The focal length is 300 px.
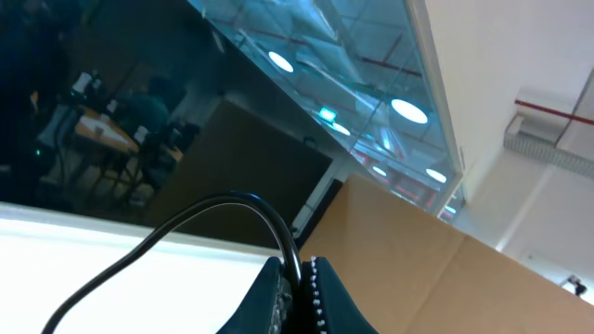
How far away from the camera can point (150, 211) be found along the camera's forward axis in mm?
709

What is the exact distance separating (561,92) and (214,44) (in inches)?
105.12

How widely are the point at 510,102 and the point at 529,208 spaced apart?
1.226 metres

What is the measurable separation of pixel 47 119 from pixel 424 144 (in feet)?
8.533

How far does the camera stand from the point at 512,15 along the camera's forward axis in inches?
58.51

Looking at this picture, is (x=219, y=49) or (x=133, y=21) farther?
(x=219, y=49)

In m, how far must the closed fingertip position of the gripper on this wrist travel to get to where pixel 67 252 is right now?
0.597

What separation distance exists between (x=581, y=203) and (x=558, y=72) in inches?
55.44

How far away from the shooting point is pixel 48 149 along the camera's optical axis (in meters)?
0.530

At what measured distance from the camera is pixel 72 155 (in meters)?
0.559

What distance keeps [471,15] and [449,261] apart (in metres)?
0.951

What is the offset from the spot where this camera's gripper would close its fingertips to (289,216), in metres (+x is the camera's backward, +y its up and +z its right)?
(-0.995, -0.144, -0.036)

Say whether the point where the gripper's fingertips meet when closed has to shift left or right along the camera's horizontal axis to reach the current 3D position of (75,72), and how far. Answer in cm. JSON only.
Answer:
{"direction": "left", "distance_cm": 38.7}

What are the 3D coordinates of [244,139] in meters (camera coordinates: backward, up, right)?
(-0.821, 0.075, -0.149)

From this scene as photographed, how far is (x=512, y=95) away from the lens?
228.3 centimetres

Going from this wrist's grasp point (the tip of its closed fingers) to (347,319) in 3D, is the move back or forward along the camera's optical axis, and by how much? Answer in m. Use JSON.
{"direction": "back", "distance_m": 0.036}

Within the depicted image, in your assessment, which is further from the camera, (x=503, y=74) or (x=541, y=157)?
(x=541, y=157)

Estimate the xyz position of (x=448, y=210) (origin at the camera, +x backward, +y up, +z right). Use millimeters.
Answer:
(-3200, -456, 1592)

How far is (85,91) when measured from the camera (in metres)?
0.538

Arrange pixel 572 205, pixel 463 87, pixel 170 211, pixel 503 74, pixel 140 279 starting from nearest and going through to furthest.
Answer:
1. pixel 140 279
2. pixel 170 211
3. pixel 463 87
4. pixel 503 74
5. pixel 572 205

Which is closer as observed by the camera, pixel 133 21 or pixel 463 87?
pixel 133 21

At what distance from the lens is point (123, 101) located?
0.587m

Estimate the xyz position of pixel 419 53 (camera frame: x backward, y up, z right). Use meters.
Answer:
(-1.150, 0.437, 0.462)

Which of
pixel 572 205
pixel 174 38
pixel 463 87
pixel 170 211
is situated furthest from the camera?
pixel 572 205

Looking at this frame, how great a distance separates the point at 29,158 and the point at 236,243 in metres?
0.545

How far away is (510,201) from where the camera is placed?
9.834 feet

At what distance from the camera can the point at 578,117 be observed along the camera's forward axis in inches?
93.06
